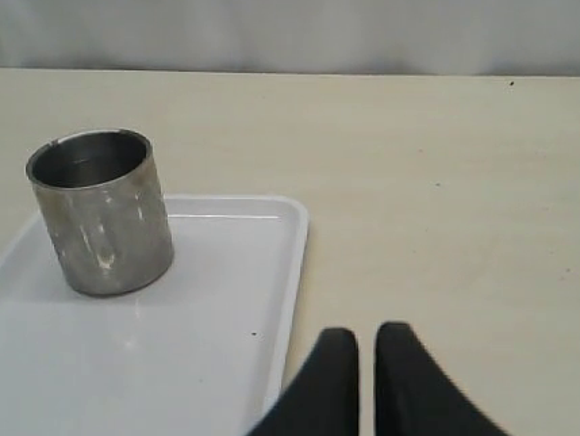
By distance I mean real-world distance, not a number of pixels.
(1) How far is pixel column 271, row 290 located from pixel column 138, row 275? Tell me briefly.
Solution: They're about 8.2 centimeters apart.
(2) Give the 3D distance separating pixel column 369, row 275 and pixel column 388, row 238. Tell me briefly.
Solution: I get 4.3 centimeters.
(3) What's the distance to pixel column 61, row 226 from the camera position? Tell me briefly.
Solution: I'd say 38.5 centimeters.
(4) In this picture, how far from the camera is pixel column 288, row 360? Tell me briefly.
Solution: Roughly 36.9 centimeters from the viewpoint.
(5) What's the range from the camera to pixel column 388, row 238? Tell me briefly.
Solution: Maybe 46.6 centimeters.
